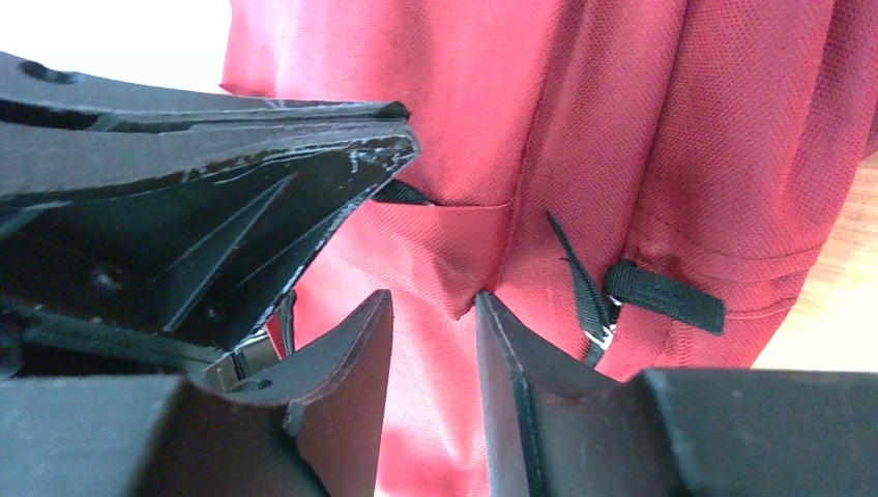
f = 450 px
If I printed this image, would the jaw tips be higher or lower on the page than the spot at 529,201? lower
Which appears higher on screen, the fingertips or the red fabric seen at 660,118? the red fabric seen at 660,118
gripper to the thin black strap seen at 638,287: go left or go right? right
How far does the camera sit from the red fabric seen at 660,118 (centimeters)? 11.8cm
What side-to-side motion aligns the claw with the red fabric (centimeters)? 6.6cm right
